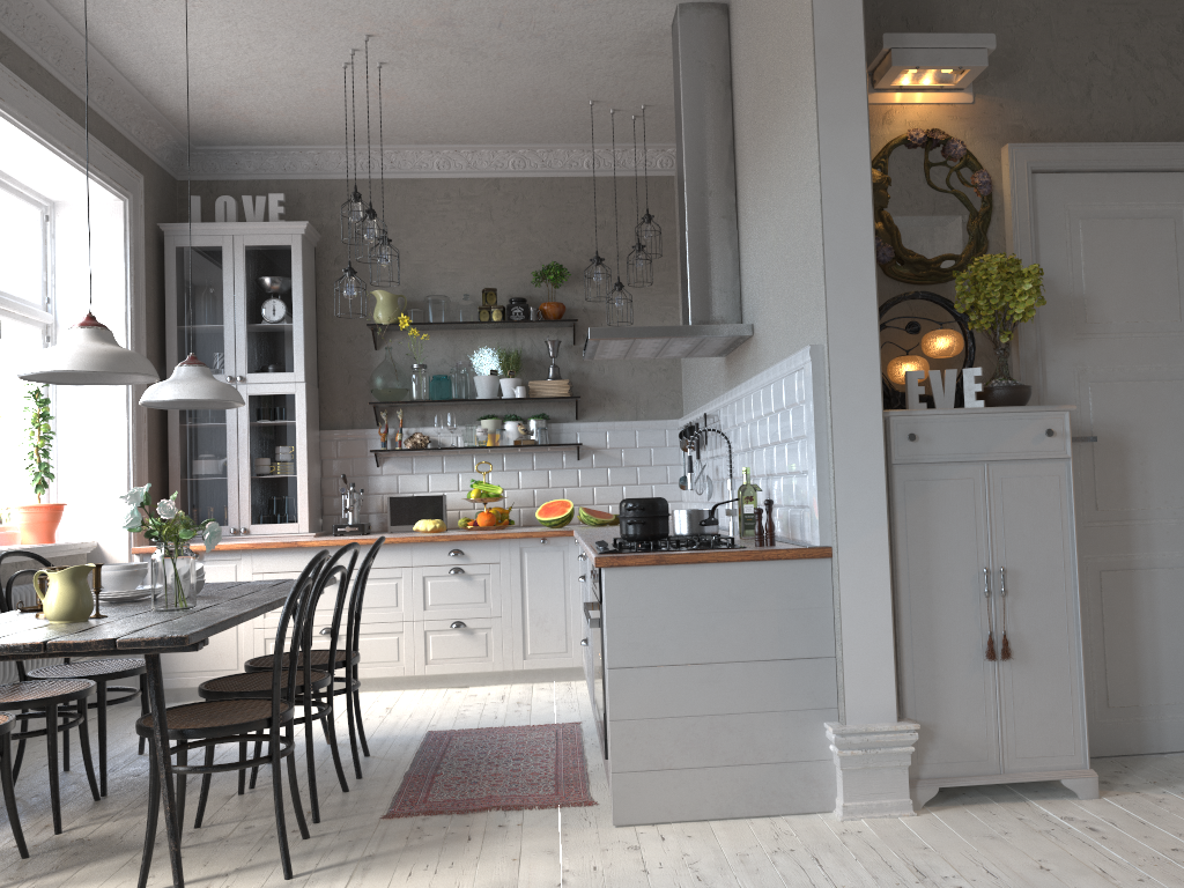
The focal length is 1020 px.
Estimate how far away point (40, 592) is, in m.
3.230
